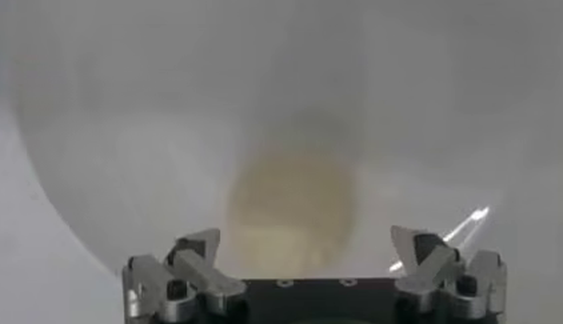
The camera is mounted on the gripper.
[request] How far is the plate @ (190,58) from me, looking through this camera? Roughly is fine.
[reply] 26 centimetres
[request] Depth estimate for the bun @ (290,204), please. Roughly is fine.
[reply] 29 centimetres
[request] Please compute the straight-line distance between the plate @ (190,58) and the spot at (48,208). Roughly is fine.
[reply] 12 centimetres
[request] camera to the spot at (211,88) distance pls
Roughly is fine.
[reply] 27 centimetres
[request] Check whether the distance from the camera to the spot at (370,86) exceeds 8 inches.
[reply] Yes
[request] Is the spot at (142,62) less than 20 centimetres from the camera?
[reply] No
